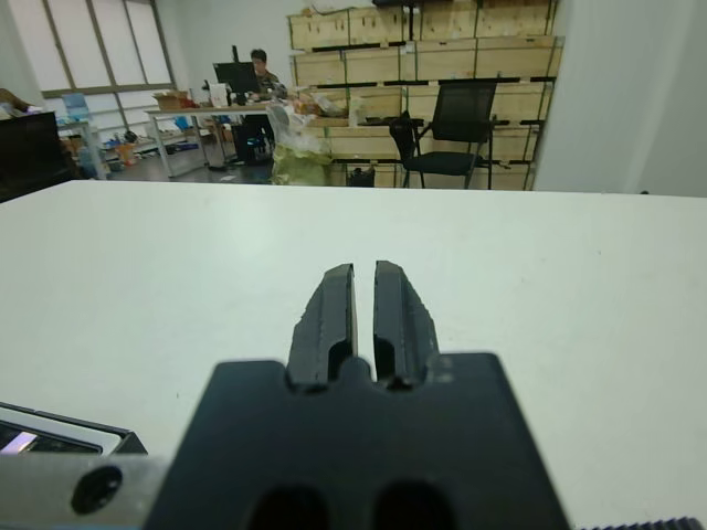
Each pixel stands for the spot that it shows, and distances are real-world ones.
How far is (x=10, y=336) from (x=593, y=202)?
0.690 m

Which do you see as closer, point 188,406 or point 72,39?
point 188,406

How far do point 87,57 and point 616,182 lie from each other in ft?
18.072

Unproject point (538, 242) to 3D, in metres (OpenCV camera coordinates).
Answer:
(0.201, -0.048, 0.380)

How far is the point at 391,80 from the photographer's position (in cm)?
250.5

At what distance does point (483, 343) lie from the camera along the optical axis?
0.244 m

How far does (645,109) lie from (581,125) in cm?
33.1

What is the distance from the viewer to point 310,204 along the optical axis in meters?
0.537

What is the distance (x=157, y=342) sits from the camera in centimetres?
26.0

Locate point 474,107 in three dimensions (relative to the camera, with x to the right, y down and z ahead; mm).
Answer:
(717, -1157, 2148)

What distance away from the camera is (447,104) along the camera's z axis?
2200 mm

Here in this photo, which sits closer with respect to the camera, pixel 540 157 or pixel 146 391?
pixel 146 391

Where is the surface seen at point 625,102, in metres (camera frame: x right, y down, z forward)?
(1.554, -1.084, 1.918)

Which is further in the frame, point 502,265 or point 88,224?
point 88,224

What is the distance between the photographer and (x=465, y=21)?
7.427 ft

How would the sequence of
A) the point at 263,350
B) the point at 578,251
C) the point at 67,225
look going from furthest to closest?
the point at 67,225 > the point at 578,251 > the point at 263,350

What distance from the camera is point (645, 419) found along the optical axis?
0.610ft

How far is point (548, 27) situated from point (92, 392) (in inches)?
117.55

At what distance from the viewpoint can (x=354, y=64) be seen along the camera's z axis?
2.559 metres

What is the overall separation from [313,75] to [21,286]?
9.617ft

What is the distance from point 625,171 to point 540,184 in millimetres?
488

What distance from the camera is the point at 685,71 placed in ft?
5.650

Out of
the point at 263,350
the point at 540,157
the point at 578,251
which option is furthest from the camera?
the point at 540,157
